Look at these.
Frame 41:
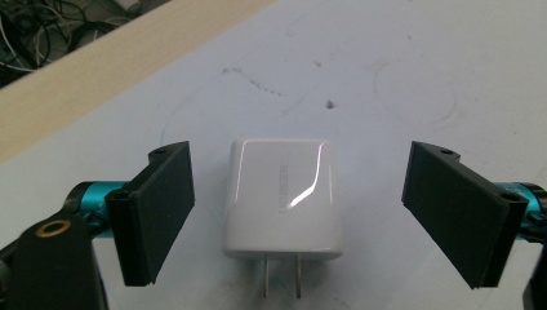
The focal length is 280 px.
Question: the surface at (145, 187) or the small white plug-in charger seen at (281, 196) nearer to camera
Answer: the surface at (145, 187)

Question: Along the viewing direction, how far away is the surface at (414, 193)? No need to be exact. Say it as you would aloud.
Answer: ninety-nine millimetres

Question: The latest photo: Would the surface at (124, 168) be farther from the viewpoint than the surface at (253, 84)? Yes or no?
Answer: no

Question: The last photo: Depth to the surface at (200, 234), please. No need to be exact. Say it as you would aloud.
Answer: one hundred thirty-three millimetres

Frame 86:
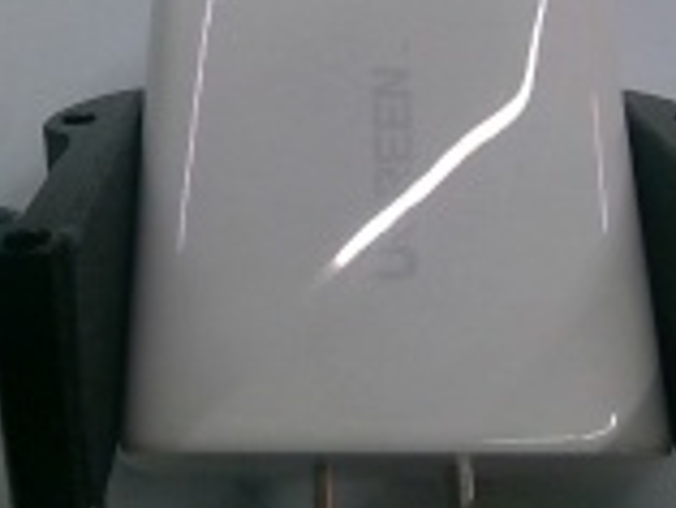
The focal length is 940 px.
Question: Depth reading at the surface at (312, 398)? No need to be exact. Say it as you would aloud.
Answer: seventy-four millimetres

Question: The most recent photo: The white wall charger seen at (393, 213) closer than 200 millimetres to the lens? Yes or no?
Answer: yes

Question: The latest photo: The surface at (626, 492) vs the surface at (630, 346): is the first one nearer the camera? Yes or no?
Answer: no

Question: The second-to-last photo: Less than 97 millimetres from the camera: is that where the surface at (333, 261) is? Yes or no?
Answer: no

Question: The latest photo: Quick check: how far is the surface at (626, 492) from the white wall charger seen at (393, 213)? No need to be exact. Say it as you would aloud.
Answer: forty-nine millimetres

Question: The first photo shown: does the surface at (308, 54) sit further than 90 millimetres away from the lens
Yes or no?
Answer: yes

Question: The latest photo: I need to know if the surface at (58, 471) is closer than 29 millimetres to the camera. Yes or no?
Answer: no

